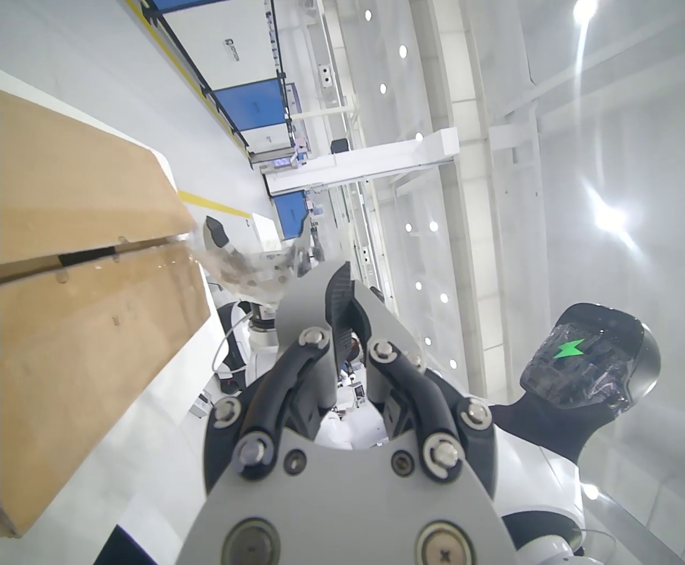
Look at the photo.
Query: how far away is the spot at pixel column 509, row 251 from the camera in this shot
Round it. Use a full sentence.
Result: Seen from the camera, the spot at pixel column 509, row 251 lies at a depth of 24 feet.
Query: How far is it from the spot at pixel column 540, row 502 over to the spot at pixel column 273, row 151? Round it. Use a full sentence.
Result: The actual distance between the spot at pixel column 540, row 502 and the spot at pixel column 273, row 151 is close to 23 feet.
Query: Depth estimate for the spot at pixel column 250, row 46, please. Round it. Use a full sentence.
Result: Seen from the camera, the spot at pixel column 250, row 46 lies at a depth of 9 feet.
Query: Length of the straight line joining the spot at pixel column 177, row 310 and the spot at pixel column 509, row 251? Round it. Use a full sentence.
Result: The spot at pixel column 177, row 310 and the spot at pixel column 509, row 251 sit about 28 feet from each other.
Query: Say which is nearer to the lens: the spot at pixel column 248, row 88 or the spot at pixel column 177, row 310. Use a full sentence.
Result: Measured from the camera, the closer of the spot at pixel column 248, row 88 and the spot at pixel column 177, row 310 is the spot at pixel column 177, row 310.
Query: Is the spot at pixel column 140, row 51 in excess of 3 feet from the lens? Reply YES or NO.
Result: YES
